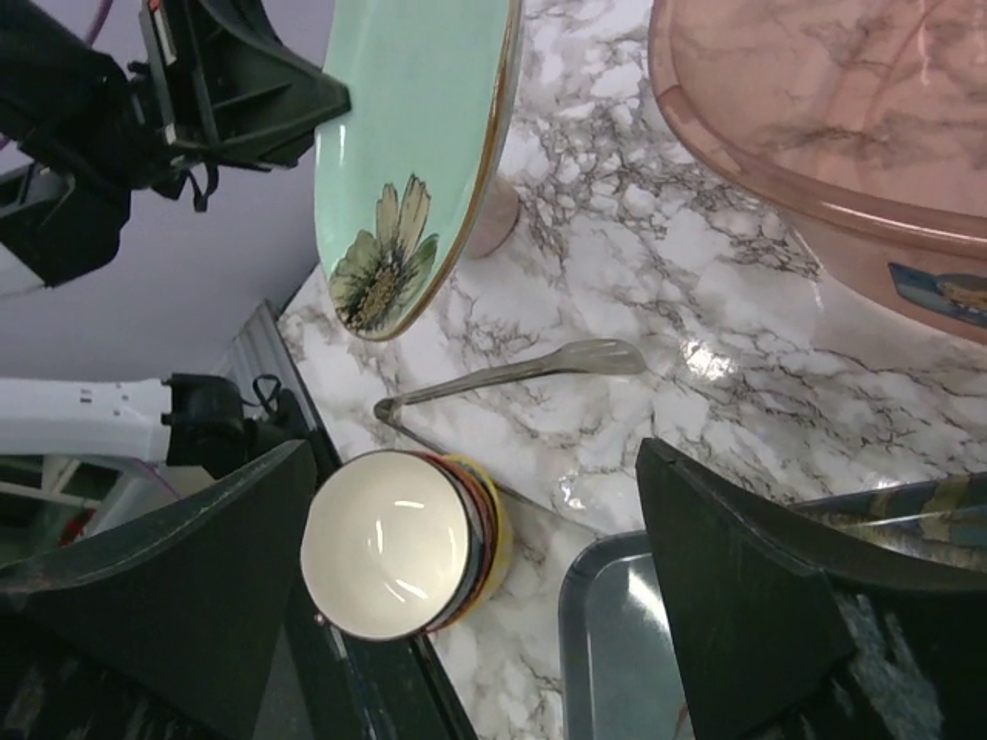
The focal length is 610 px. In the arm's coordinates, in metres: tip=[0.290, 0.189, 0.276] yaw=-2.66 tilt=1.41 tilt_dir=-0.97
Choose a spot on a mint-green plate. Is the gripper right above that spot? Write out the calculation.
Mint-green plate: at (406, 165)
Spot straight below the gripper: (775, 587)
Gap right in the picture ≈ -0.049 m
Gap up in the picture ≈ 0.145 m
Picture right, in the arm's axes = (cos(yaw), sin(yaw)) = (cos(-2.66), sin(-2.66)) = (-0.886, -0.463)
Picture up, in the arm's axes = (-sin(yaw), cos(yaw)) = (0.463, -0.886)
Move = gap right × picture right + gap up × picture up = -0.049 × (-0.886, -0.463) + 0.145 × (0.463, -0.886) = (0.111, -0.106) m
Goal = tip + move = (0.290, 0.189) + (0.111, -0.106) = (0.401, 0.083) m
Length of the move = √(0.111² + (-0.106)²) = 0.153 m
Lined up (within 0.02 m)? 0.153 ≥ 0.02, so no
